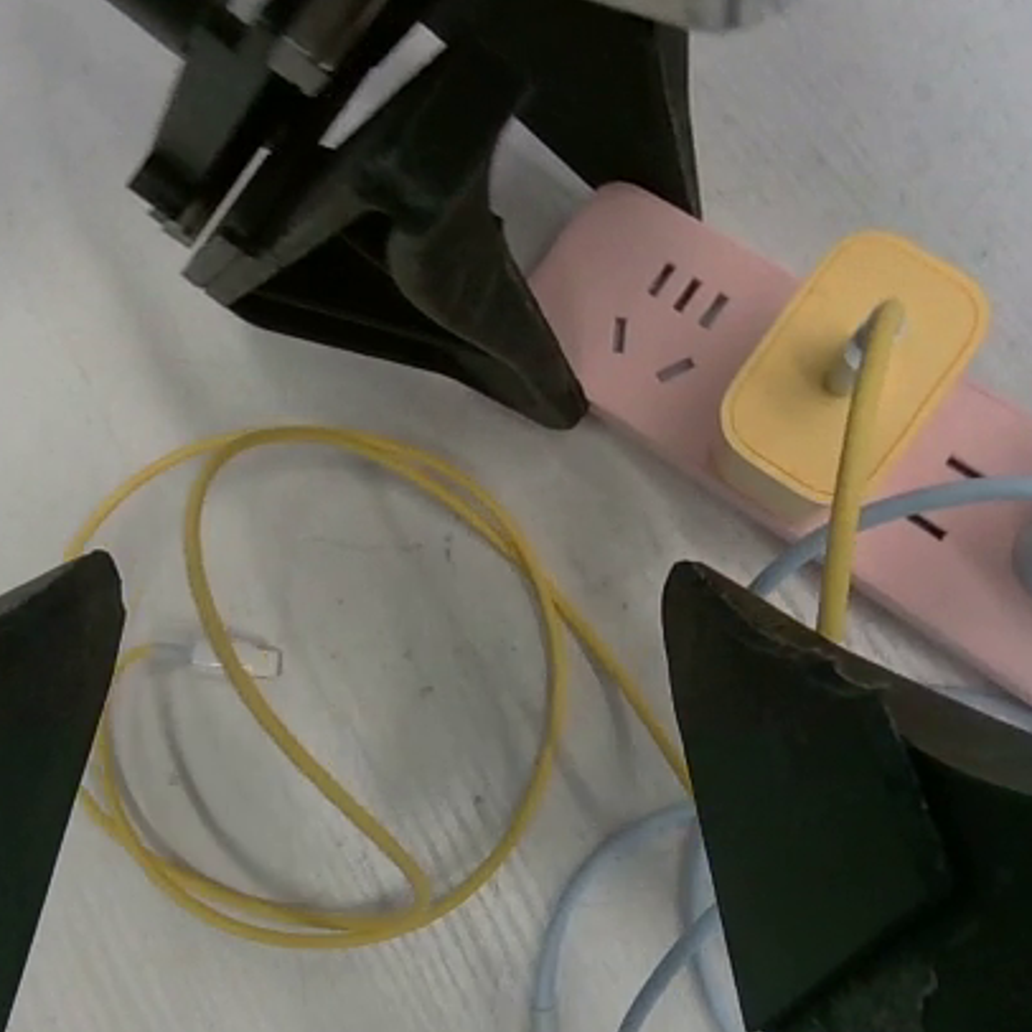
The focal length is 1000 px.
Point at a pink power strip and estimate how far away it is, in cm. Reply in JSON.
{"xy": [659, 306], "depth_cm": 20.5}
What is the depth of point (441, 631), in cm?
23.3
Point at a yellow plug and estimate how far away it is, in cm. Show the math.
Pixel: (789, 395)
Opposite edges: (773, 324), (918, 431)
Size in the image = √((918 - 773)² + (431 - 324)²) = 180 px
Actual size ≈ 2.8 cm
Distance from the camera = focal length · actual size / size in the image = 1000 · 2.8 / 180 = 15.6 cm
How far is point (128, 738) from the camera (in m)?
0.245
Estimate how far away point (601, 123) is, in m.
0.198
